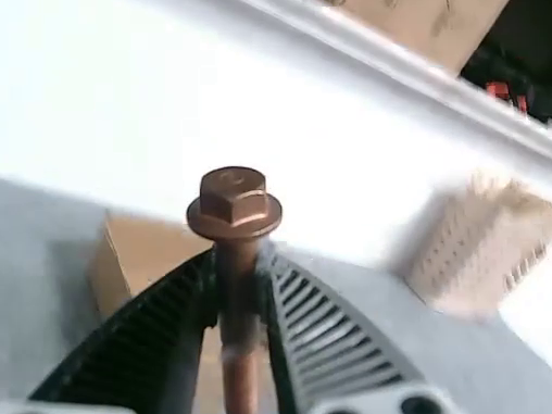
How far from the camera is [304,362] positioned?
9.0 centimetres

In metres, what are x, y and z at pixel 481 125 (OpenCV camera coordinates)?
(0.243, -0.097, 0.593)

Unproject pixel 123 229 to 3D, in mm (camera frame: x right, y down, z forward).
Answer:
(-122, 18, 388)

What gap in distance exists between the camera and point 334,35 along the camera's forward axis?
445 millimetres

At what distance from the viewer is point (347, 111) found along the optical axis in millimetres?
528

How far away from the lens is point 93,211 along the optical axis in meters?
0.462

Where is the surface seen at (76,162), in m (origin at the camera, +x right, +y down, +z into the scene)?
(-0.187, -0.042, 0.452)

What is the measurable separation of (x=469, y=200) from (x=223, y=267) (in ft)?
1.817

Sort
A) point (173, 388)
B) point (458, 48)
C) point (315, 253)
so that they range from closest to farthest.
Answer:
point (173, 388), point (458, 48), point (315, 253)

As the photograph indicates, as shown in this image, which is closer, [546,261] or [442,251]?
[442,251]

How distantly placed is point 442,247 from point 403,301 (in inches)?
3.33

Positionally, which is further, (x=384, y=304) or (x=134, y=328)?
(x=384, y=304)

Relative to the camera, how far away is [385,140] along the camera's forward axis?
567mm

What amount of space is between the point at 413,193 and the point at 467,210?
65 millimetres

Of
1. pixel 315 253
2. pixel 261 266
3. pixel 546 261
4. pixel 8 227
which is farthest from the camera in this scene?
pixel 546 261

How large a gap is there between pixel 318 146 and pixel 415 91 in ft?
0.397

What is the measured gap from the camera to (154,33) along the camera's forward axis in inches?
16.43

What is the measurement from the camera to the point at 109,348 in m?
0.092

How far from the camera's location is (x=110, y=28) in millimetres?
402

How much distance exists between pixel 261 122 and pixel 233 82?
54 millimetres

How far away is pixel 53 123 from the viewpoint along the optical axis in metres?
0.425

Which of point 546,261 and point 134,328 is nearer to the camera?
point 134,328

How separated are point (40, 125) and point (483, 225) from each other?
49.2 centimetres
